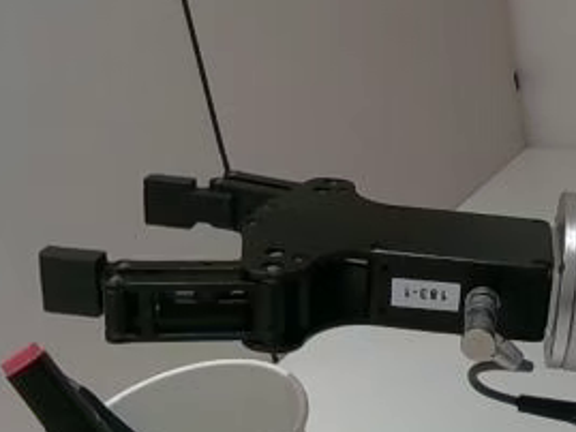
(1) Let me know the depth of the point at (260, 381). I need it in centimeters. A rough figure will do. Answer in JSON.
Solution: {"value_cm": 35}
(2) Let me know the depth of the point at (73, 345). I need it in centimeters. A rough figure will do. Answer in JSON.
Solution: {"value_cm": 45}
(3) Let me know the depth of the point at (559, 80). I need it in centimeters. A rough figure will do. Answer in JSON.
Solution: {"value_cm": 77}
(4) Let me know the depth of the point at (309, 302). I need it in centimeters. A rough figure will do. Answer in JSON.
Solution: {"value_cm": 25}
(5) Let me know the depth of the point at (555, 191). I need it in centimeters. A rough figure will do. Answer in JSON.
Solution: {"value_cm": 72}
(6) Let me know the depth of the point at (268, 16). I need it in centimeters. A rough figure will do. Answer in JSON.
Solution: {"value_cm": 54}
